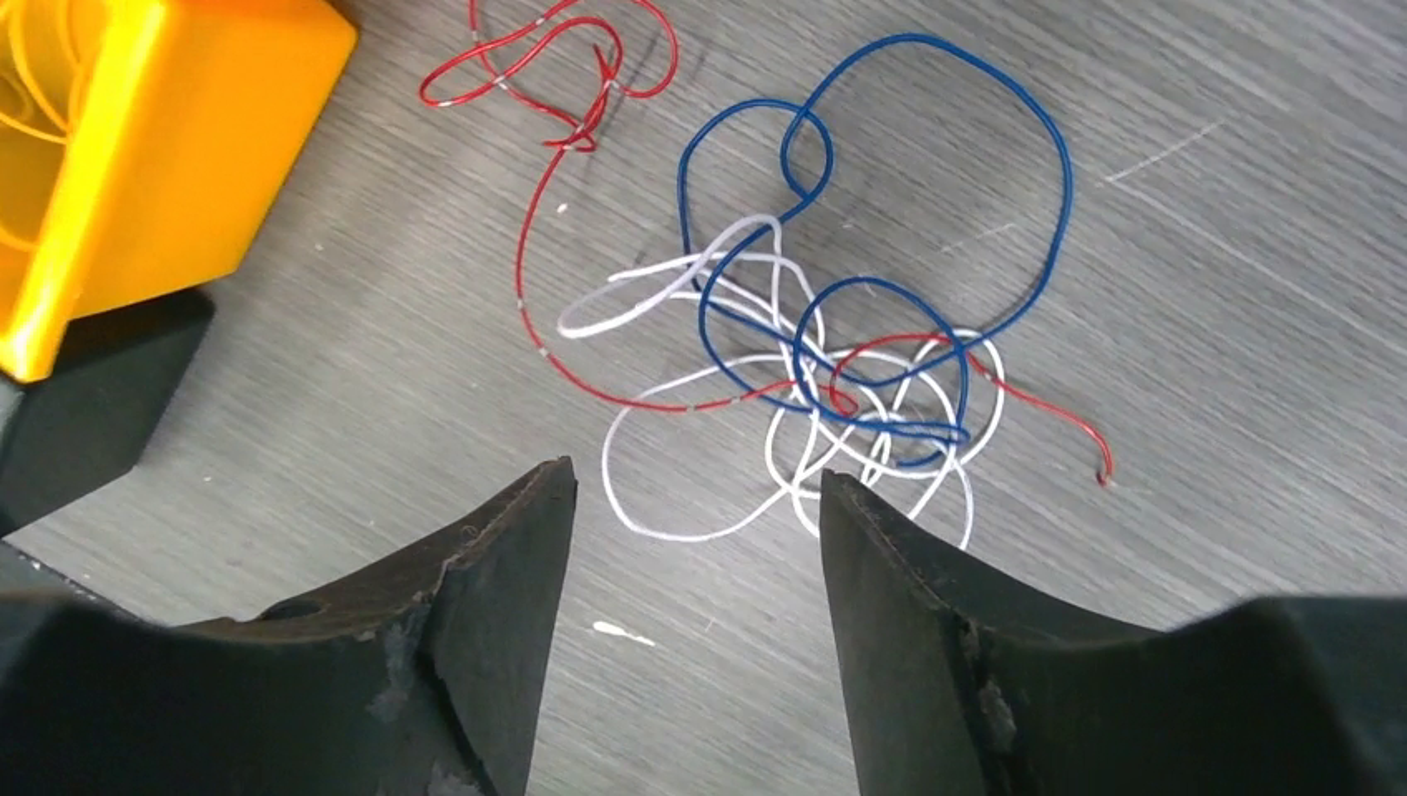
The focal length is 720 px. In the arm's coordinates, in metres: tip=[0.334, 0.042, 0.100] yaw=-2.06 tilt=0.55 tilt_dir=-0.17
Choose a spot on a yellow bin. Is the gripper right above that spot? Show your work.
Yellow bin: pixel (163, 92)
Spot straight below the gripper: (751, 359)
Error right in the picture: about -0.121 m
Error up in the picture: about 0.076 m
Picture right, in the arm's axes = (cos(yaw), sin(yaw)) = (cos(-2.06), sin(-2.06)) = (-0.470, -0.883)
Picture up, in the arm's axes = (-sin(yaw), cos(yaw)) = (0.883, -0.470)
Move = error right * picture right + error up * picture up = -0.121 * (-0.470, -0.883) + 0.076 * (0.883, -0.470) = (0.124, 0.071) m
New position = tip + move = (0.334, 0.042) + (0.124, 0.071) = (0.458, 0.113) m
Distance to move = sqrt(0.124^2 + 0.071^2) = 0.143 m
Lined up (within 0.02 m)? 0.143 >= 0.02, so no
